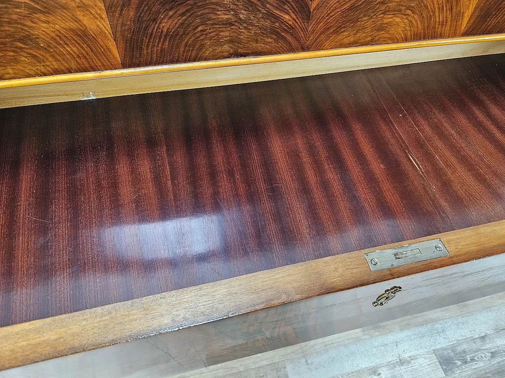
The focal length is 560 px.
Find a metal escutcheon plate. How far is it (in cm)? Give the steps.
Pixel: (406, 254)
Edge pixels: (366, 261), (445, 248)
Apparent span = √((445 − 366)² + (261 − 248)²) = 80 px
Actual span ≈ 7.1 cm
Depth = focal length × actual span ÷ apparent span = 560 × 7.1 ÷ 80 = 49.7 cm
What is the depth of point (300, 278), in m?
0.472
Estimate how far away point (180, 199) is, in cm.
52.3
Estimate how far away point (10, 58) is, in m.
0.456
